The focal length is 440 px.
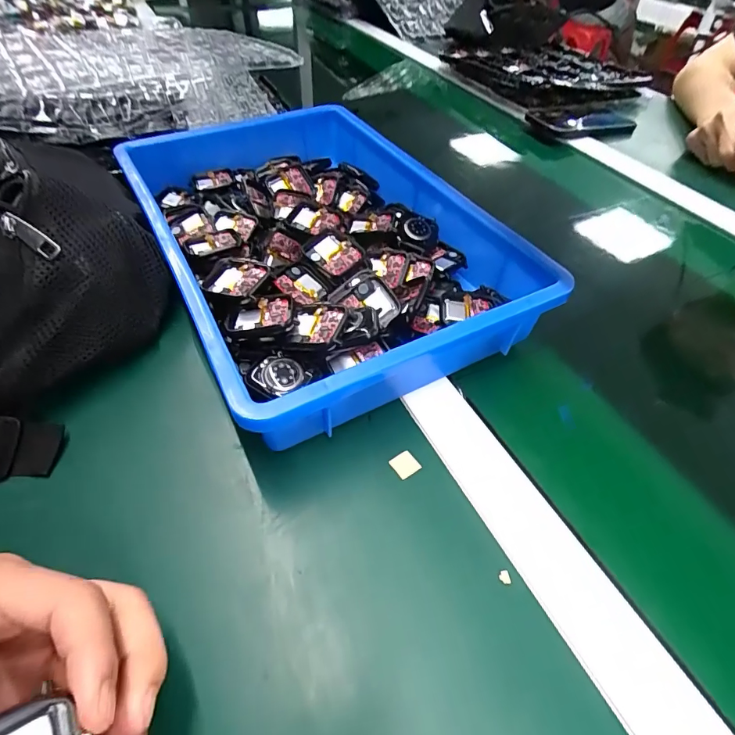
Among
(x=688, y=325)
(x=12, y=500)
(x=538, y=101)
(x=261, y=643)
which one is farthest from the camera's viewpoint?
(x=688, y=325)

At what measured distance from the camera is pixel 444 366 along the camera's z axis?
0.31 meters

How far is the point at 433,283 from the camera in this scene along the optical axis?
38.6 cm

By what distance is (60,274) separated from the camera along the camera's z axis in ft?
0.95

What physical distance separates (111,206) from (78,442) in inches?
6.61

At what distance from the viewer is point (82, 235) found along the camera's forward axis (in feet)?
0.99

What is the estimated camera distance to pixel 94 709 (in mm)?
143

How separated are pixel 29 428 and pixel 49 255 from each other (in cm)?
11.3

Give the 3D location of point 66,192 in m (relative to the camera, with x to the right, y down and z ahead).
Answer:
(-0.206, -0.119, 0.300)

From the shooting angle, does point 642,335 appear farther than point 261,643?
Yes

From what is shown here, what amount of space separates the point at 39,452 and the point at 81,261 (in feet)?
0.42

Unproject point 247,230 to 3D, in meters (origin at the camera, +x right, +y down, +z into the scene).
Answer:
(-0.108, -0.123, 0.395)

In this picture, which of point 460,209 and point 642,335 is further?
point 642,335

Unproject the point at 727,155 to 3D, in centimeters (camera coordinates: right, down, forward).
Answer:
(45.6, -26.8, 55.7)

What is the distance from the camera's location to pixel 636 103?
76.4 centimetres

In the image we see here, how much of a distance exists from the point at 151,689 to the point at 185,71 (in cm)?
49.5

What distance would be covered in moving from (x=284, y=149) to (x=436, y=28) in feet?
2.36

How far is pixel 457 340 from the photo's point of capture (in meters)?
0.28

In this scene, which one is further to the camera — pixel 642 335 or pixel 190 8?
pixel 190 8

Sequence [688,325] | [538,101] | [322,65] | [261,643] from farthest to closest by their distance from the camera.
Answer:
[322,65] → [688,325] → [538,101] → [261,643]

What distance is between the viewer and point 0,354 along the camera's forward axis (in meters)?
0.27

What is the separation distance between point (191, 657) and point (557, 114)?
856 mm

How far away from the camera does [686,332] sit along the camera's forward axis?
98.1 centimetres
